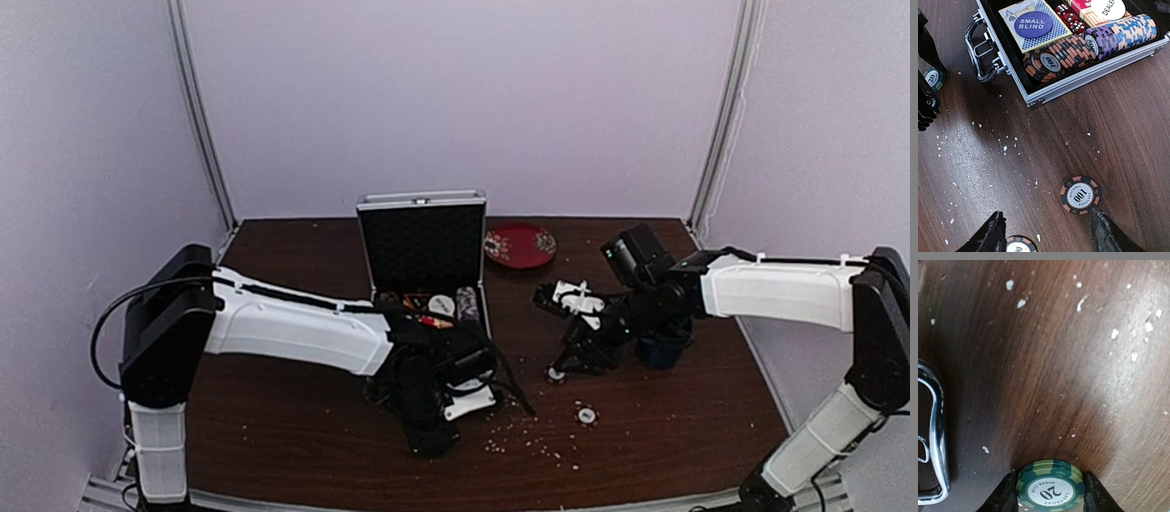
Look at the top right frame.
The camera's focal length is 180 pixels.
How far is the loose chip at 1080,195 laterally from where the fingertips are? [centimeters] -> Right by 3.3 cm.
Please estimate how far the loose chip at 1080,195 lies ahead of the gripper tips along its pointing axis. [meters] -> About 0.062 m.
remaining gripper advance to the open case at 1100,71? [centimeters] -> About 12.4 cm.
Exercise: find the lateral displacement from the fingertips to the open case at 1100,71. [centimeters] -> Right by 5.7 cm.
